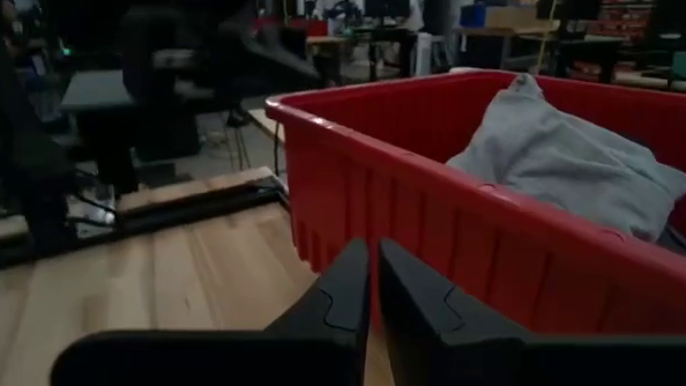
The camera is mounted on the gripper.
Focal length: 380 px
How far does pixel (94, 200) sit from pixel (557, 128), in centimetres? They're about 69.1cm apart.
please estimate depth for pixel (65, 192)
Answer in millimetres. Somewhere near 548mm.
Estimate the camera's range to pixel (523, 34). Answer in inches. Roughly 118.4in.
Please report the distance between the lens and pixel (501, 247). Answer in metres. The depth is 0.225m.
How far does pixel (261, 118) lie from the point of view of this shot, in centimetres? That's 110.4cm.
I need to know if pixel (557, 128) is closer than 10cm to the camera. No
